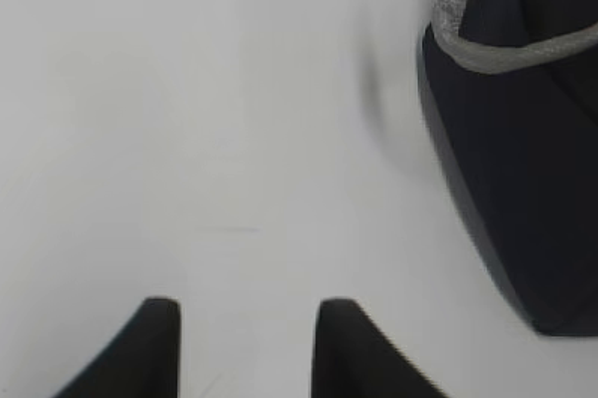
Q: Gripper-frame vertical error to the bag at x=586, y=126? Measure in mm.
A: down by 28 mm
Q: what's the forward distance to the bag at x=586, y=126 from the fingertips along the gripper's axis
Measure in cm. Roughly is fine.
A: about 22 cm
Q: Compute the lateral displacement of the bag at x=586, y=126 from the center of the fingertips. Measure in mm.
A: right by 154 mm
